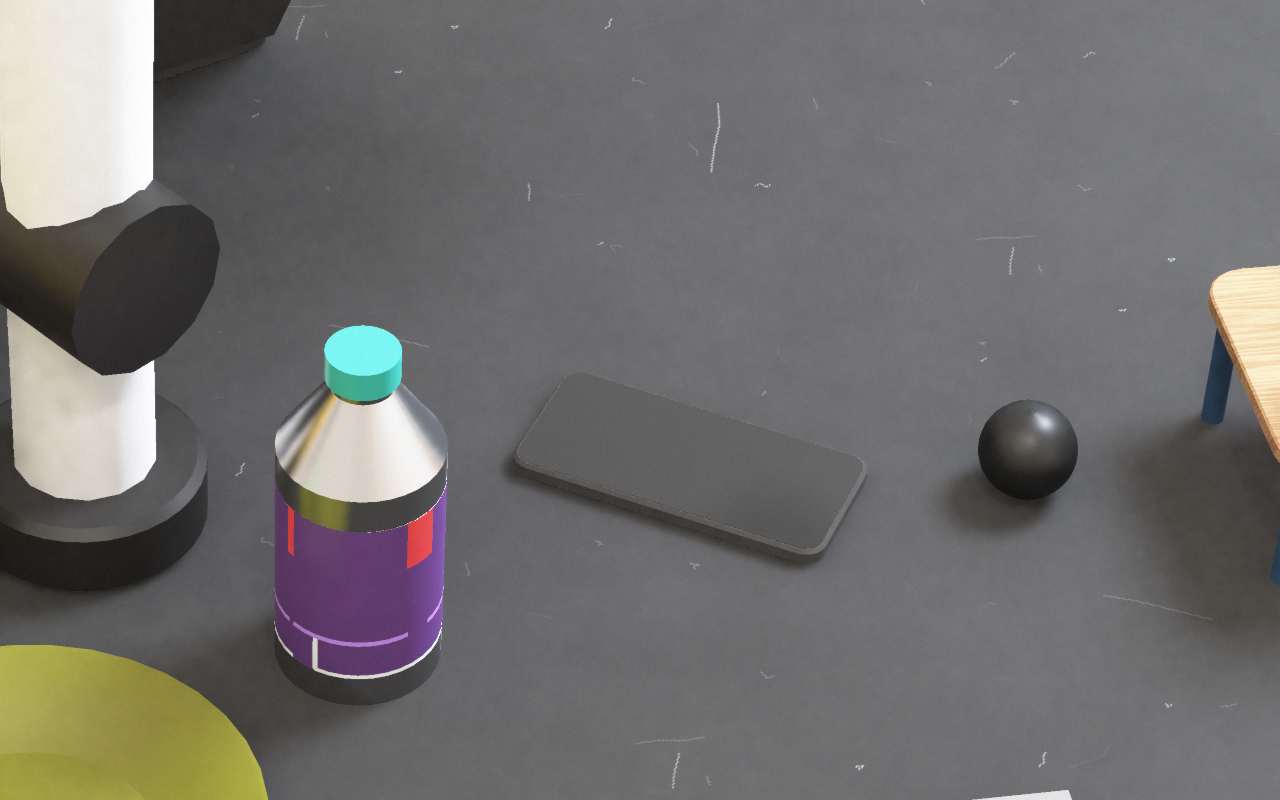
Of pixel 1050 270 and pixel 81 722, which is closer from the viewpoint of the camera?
pixel 81 722

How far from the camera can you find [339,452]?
176.0cm

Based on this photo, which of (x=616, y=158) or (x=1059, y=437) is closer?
(x=1059, y=437)

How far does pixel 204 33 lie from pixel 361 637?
41.9 centimetres

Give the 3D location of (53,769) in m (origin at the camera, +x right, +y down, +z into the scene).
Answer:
(-0.232, 0.146, 1.792)

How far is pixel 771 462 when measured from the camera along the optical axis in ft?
6.389

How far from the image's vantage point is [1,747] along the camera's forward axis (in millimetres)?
1798

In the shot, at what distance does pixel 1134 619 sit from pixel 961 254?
246 mm

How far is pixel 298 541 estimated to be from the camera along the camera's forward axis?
178.7 cm

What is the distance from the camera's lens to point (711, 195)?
2.099 meters

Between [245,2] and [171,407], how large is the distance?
0.272 metres

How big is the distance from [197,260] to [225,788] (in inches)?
8.32

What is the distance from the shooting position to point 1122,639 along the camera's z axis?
6.192 feet

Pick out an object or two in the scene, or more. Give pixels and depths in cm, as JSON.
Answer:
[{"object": "ball", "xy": [1028, 449], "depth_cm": 192.1}]

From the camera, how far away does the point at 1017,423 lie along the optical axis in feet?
6.317

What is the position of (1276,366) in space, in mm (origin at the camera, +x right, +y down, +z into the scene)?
(269, -14, 1911)

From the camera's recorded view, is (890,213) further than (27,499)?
Yes

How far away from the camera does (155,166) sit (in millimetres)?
2093
